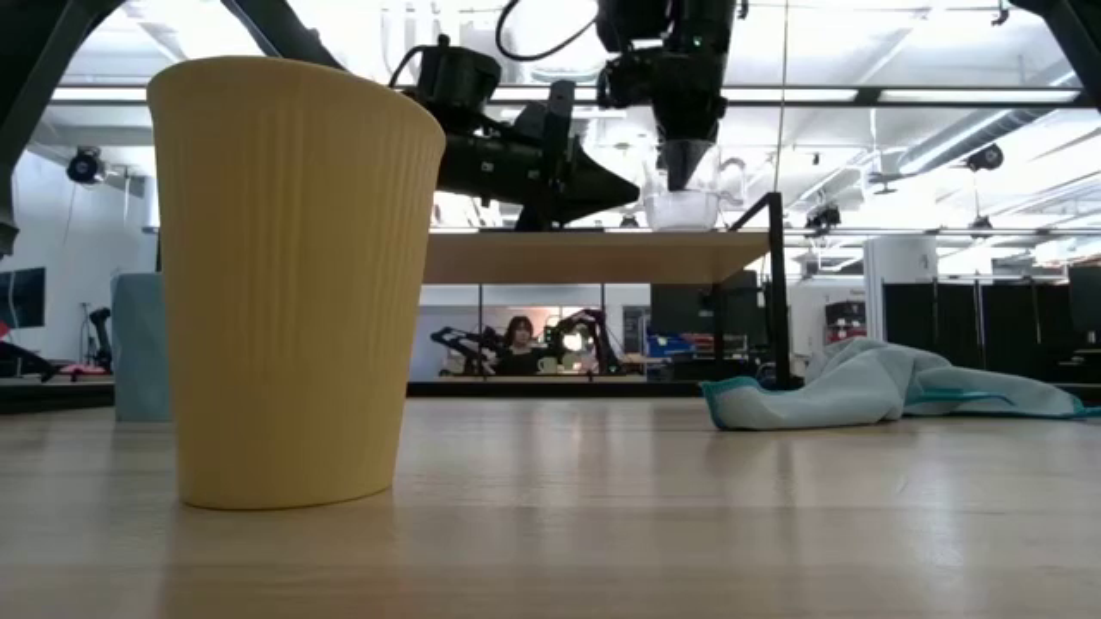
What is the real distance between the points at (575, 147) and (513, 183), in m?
0.064
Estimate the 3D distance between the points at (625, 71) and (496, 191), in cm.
16.5
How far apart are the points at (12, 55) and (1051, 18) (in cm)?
77.1
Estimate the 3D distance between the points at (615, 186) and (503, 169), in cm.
10.4
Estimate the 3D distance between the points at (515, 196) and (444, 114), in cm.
9.9
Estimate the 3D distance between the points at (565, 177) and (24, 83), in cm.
40.6
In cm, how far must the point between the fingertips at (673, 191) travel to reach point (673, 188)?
1.0
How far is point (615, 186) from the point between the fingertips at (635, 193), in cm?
2.6
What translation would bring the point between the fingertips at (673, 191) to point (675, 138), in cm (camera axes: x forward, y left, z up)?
-1.9, 0.3, 4.6
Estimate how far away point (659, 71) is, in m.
0.461
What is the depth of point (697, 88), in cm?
51.9
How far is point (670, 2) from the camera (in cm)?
56.0
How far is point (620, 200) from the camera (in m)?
0.528
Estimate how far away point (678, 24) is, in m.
0.529
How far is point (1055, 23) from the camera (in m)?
0.431
